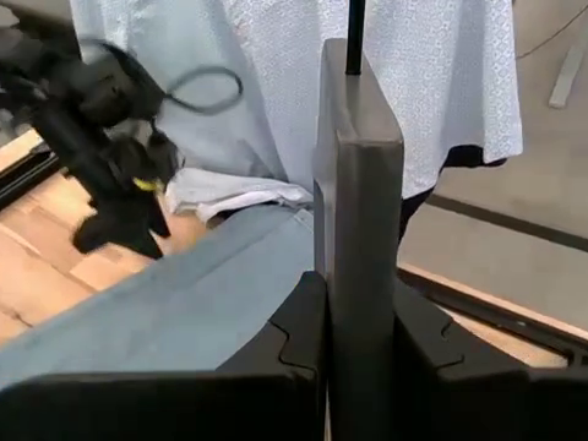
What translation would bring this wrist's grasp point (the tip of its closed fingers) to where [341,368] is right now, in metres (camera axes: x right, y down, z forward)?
(-0.006, 0.010, -0.031)

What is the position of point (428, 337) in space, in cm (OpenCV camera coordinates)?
(2.3, 2.0, 6.8)

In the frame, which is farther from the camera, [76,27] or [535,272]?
[535,272]

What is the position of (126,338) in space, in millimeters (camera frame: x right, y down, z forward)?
(-202, 143, 488)

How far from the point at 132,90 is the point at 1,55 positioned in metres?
0.109

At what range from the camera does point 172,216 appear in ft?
2.067

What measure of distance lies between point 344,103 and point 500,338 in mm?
445

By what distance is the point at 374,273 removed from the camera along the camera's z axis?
0.072 m

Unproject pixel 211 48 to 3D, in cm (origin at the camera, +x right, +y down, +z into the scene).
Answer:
(-10.2, -21.3, 49.4)

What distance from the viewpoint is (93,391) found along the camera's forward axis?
3.5cm

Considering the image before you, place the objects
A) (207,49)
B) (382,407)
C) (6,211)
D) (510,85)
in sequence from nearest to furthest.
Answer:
(382,407) → (510,85) → (207,49) → (6,211)

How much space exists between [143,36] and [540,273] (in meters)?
1.543

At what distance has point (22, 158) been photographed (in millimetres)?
769

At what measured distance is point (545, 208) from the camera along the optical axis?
66.06 inches

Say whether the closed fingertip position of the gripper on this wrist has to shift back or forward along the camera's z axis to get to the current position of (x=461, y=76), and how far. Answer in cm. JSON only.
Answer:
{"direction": "forward", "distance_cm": 26.4}

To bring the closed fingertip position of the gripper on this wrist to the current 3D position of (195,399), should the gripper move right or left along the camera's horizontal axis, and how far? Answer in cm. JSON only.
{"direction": "left", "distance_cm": 2.4}

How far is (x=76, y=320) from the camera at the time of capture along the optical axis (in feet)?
1.659

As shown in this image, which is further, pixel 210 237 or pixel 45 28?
pixel 45 28

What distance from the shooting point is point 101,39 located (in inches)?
21.75

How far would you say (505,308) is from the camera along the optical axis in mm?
446

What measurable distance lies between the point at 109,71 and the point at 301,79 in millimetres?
199

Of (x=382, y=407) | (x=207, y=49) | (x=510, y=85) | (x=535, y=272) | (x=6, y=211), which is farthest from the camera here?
(x=535, y=272)

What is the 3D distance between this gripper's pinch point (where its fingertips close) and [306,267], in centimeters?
42.2

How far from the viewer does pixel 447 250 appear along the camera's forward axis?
1.597 meters

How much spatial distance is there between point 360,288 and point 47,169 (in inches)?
32.25

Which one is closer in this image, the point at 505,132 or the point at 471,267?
the point at 505,132

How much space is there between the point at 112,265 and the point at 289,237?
10.08 inches
